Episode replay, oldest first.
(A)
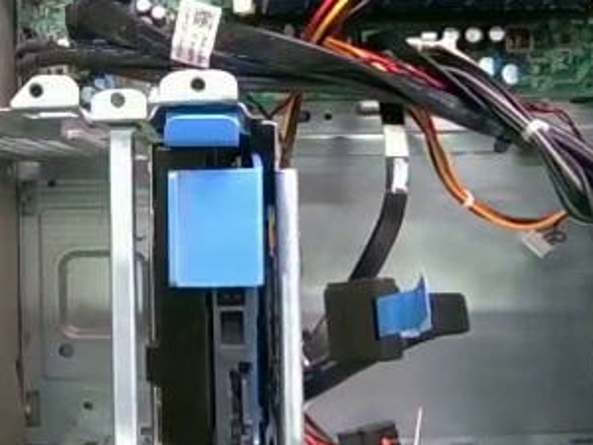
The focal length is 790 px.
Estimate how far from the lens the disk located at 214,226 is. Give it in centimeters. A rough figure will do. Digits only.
17
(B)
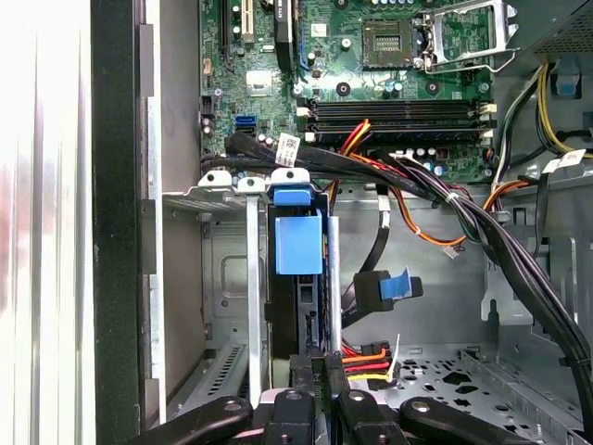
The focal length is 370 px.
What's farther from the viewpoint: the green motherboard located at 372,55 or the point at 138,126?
green motherboard located at 372,55
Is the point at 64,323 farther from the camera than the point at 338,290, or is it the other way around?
point at 64,323
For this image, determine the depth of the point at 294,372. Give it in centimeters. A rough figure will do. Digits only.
14
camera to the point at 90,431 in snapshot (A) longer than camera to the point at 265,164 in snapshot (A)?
Yes.
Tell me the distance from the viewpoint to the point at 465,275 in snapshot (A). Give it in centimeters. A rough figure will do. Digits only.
34
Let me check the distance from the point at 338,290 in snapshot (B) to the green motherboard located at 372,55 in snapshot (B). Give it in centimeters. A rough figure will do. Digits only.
22
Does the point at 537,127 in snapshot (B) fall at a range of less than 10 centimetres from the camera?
No.
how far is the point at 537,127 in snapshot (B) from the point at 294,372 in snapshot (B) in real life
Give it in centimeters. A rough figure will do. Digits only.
28
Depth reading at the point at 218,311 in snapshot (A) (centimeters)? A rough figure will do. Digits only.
18
